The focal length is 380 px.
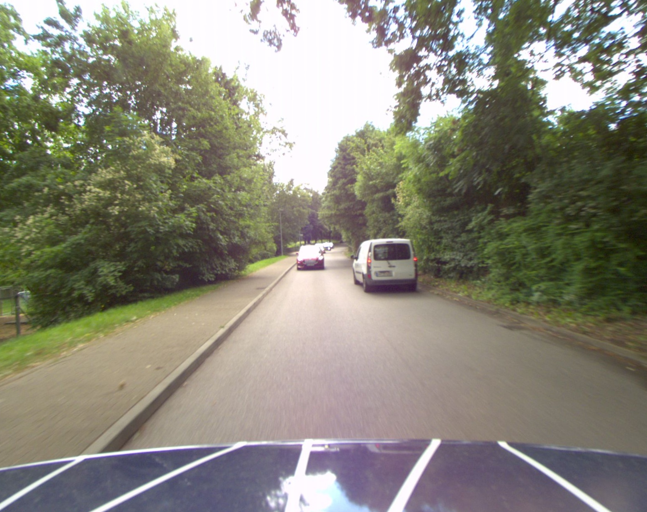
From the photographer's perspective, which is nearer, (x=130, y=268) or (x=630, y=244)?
(x=630, y=244)

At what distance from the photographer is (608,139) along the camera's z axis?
24.3 ft

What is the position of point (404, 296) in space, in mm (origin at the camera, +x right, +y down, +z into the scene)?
(2525, 1291, 12126)

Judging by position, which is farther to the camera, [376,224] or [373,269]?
[376,224]

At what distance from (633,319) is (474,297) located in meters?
4.65

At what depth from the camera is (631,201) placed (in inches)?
231

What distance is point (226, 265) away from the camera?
52.9ft

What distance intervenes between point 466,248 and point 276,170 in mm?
39424

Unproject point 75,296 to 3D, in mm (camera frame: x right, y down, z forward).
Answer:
(-7239, 1175, 10668)

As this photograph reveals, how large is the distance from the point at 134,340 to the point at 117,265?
5.28 meters

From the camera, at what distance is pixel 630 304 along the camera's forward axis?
19.9 ft

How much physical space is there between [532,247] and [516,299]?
1632mm

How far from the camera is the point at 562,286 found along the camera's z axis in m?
7.28

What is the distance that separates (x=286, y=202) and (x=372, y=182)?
3743 centimetres

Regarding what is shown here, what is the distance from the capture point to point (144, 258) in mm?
10694

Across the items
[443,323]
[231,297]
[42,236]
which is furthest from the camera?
[231,297]

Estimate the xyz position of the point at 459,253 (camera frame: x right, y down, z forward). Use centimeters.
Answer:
(422, -6, 1201)

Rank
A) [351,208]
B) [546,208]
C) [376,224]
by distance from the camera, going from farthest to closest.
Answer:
[351,208], [376,224], [546,208]

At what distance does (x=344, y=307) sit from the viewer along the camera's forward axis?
1027cm

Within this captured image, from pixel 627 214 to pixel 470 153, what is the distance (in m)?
3.68

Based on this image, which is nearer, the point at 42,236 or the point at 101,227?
the point at 42,236

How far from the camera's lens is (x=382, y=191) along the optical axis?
20804 mm

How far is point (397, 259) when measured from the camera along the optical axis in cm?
1280
